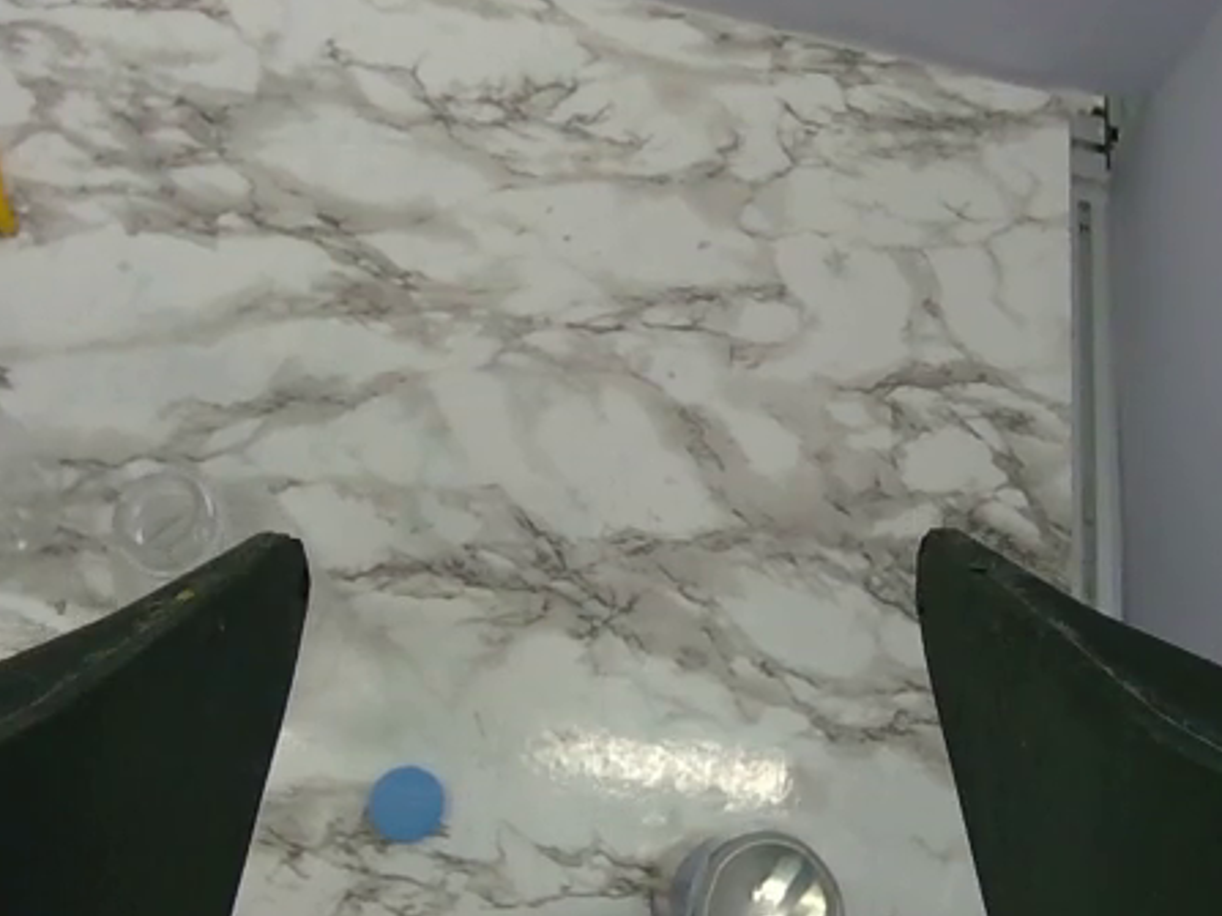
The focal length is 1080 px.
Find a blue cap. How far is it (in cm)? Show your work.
Position in the image: (408, 802)
Opposite edges: (367, 803), (444, 803)
Size in pixels = 444 − 367 = 77 px
Actual size ≈ 3.4 cm
Depth = focal length × actual size ÷ size in pixels = 1080 × 3.4 ÷ 77 = 47.7 cm
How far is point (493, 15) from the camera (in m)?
0.659
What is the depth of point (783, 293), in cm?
61.0
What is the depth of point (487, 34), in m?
0.653
